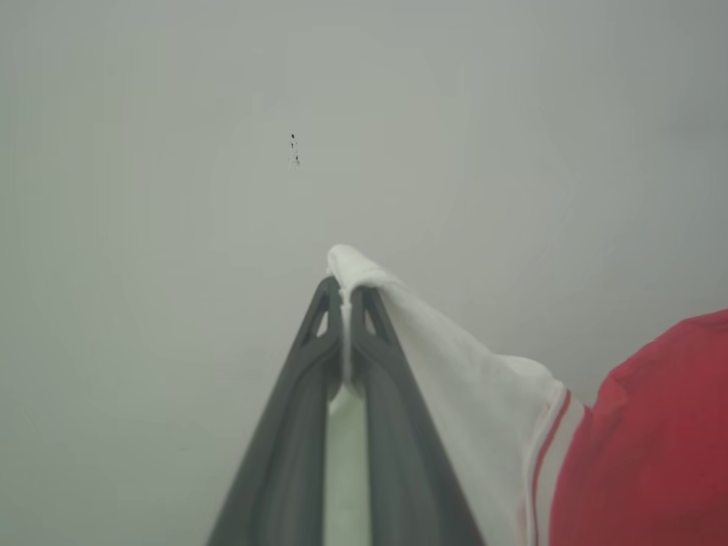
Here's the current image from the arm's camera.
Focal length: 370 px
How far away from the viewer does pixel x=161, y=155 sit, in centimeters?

roughly 46.9cm

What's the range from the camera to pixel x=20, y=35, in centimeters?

roughly 41.3cm

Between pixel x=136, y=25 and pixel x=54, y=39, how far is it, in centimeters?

roughly 10.1cm

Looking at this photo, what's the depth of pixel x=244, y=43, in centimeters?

roughly 46.6cm

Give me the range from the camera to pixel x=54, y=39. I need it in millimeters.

roughly 422mm

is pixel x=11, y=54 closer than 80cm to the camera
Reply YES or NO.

YES

